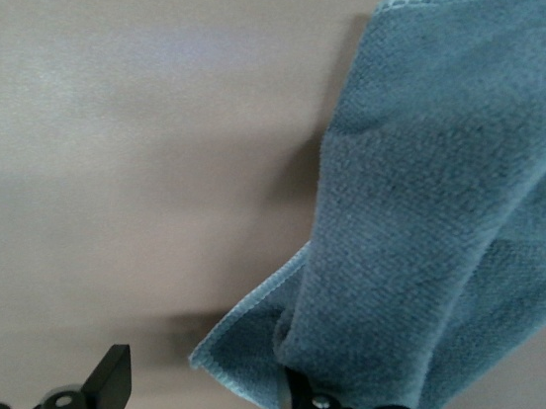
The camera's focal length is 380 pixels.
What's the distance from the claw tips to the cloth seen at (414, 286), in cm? 9.1 centimetres
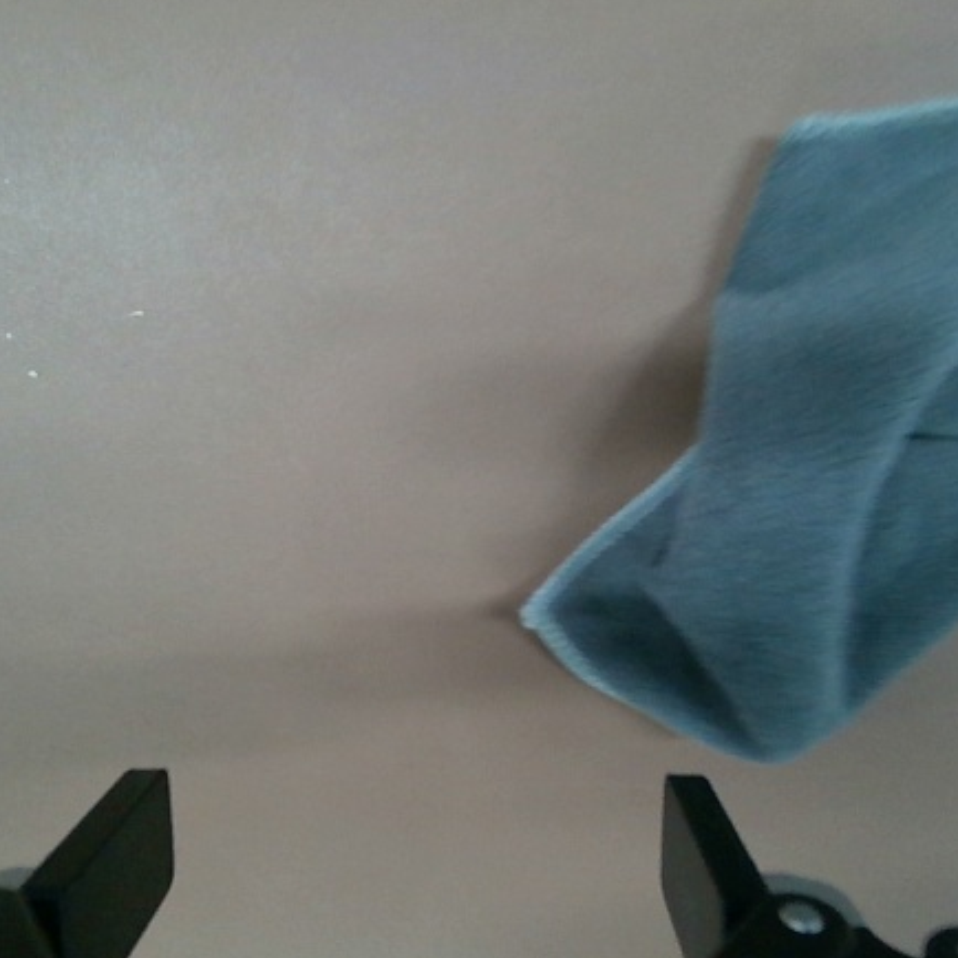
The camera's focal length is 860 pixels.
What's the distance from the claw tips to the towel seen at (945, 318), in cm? 16.7 centimetres
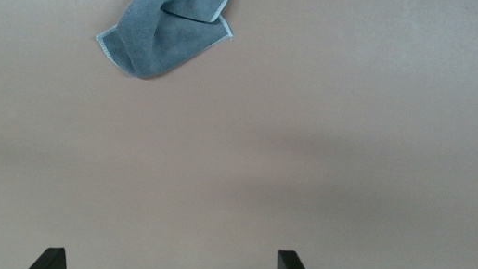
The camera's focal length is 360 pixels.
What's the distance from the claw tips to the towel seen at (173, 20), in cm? 41.2 centimetres
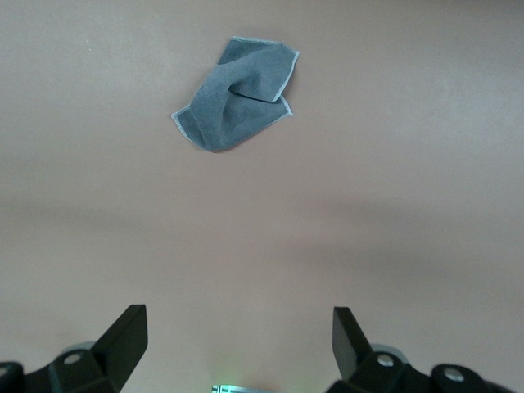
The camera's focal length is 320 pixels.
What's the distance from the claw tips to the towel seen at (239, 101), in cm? 41.4 centimetres
